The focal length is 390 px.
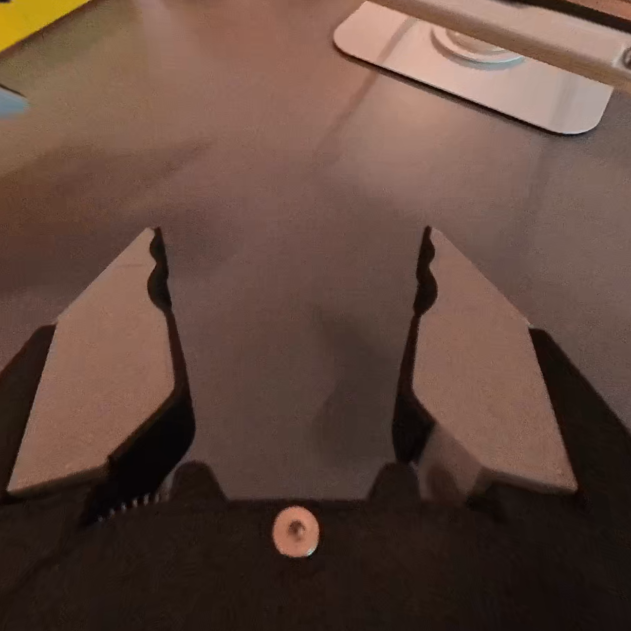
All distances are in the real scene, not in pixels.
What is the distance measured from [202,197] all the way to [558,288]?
22.9cm

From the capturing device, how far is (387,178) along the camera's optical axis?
10.49 inches

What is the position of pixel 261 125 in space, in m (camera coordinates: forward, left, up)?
(0.282, 0.042, 0.146)

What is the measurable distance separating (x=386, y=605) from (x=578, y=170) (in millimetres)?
315

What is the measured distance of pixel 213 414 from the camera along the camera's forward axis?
0.670 feet

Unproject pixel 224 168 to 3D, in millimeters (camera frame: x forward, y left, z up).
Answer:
(265, 65, 106)

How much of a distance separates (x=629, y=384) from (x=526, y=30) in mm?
192

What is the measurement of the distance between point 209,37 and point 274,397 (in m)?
0.33

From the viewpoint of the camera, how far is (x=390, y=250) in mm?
244

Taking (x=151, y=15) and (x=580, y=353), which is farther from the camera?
(x=151, y=15)

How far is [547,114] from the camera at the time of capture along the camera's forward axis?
29.0 cm

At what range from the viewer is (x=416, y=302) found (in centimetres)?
11.5

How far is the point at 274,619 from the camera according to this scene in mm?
47

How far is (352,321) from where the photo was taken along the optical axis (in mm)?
226

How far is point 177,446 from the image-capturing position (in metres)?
0.08

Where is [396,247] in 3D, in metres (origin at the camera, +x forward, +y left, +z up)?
(0.246, -0.050, 0.044)

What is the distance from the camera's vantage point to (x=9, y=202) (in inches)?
9.75

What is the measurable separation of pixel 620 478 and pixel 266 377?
0.535ft

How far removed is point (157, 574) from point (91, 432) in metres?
0.03
